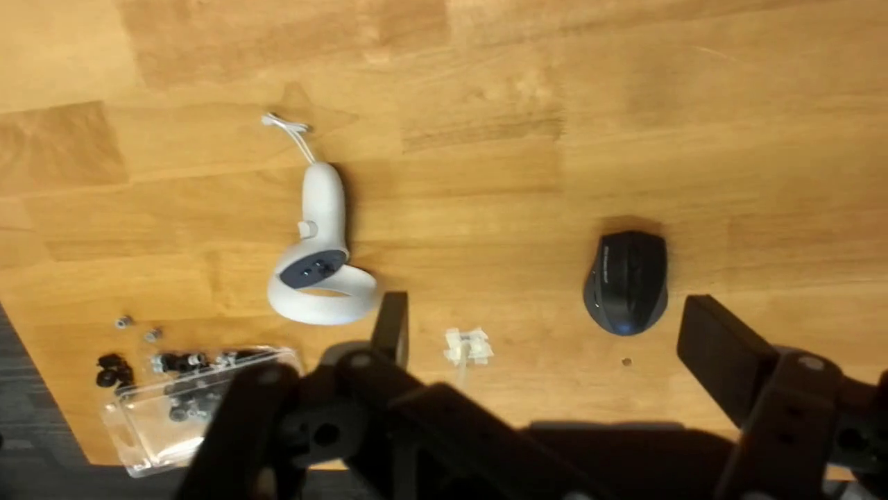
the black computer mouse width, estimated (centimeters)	6.5
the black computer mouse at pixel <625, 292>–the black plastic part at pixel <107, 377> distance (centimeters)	58.1
